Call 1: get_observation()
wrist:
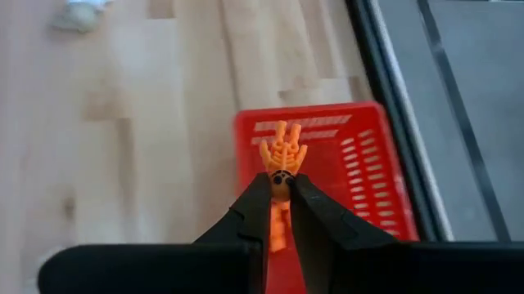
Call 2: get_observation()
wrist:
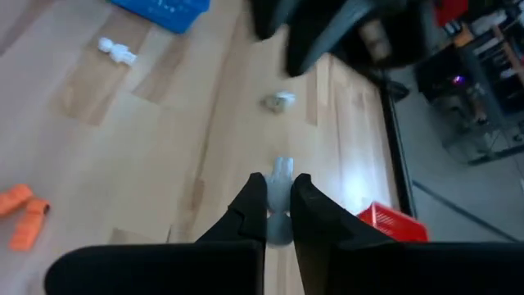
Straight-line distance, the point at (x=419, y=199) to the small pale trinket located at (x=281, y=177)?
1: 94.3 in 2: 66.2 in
1
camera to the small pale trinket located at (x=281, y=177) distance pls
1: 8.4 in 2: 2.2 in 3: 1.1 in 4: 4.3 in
4
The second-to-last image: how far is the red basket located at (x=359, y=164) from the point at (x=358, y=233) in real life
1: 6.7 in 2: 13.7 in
1
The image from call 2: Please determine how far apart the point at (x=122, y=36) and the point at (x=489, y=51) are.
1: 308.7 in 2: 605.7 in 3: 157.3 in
3
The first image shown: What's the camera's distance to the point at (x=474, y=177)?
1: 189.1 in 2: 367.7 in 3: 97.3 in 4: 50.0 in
4
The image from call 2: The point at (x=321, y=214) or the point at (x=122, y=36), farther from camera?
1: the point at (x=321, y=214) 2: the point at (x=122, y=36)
2
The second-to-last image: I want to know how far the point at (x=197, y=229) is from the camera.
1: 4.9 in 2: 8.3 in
2
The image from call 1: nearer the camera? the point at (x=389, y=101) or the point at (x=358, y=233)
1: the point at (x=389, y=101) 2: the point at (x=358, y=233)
2
